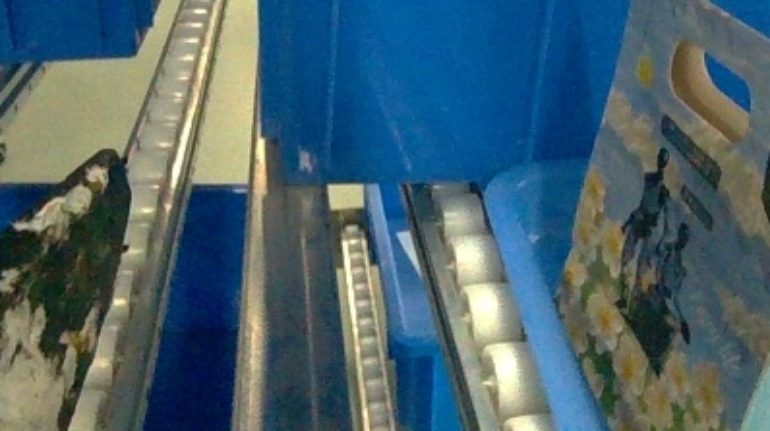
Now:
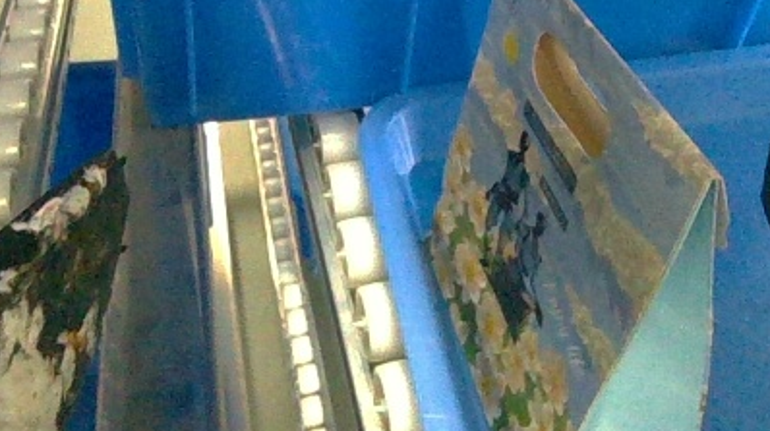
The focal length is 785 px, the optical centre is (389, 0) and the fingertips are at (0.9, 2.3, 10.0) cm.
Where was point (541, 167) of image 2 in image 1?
[681, 177]
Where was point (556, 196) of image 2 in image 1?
[699, 198]
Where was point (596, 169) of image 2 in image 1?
[742, 150]
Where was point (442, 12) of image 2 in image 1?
[566, 84]
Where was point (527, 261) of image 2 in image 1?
[669, 281]
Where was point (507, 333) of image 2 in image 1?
[649, 369]
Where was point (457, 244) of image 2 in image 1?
[589, 295]
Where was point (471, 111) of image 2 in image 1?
[604, 147]
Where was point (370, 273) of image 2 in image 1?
[497, 334]
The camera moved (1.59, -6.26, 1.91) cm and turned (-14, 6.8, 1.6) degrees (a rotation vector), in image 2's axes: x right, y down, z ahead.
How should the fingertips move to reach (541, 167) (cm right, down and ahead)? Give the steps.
In image 1: (681, 177)
Lens distortion: small
Corrected for the turn = (681, 177) rotated by (14, -6.8, -1.6) degrees = (575, -27)
Shift in y = -27 - 167 = -194 px
Pixels from centre = -27 - 0 = -27 px
Depth = (focal length * move down - pixels from centre * move ahead) / shift = (785 * (-6.26) - (-27) * 1.91) / (-194) = (-4914.1 - (-51.57)) / (-194) = -4862.53 / (-194) = 25.1 cm
Right of the camera = (x - centre x) * depth / focal length = (541 - 389) * 25.1 / 785 = 4.9 cm
Down from the camera = (y - centre y) * depth / focal length = (167 - 0) * 25.1 / 785 = 5.3 cm
Offset = (right, down, depth) - fingertips = (4.9, 5.3, 25.1) - (0.9, 2.3, 10.0) = (4.0, 3.0, 15.1) cm
Between the fingers? no
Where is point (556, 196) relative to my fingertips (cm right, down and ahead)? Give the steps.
In image 1: (699, 198)
Lens distortion: small
Corrected for the turn = (699, 198) rotated by (14, -6.8, -1.6) degrees = (591, -9)
Shift in y = -9 - 196 = -205 px
Pixels from centre = -9 - 0 = -9 px
Depth = (focal length * move down - pixels from centre * move ahead) / shift = (785 * (-6.26) - (-9) * 1.91) / (-205) = (-4914.1 - (-17.19)) / (-205) = -4896.91 / (-205) = 23.9 cm
Right of the camera = (x - centre x) * depth / focal length = (556 - 389) * 23.9 / 785 = 5.1 cm
Down from the camera = (y - centre y) * depth / focal length = (196 - 0) * 23.9 / 785 = 6.0 cm
Offset = (right, down, depth) - fingertips = (5.1, 6.0, 23.9) - (0.9, 2.3, 10.0) = (4.2, 3.7, 13.9) cm
Between the fingers? no
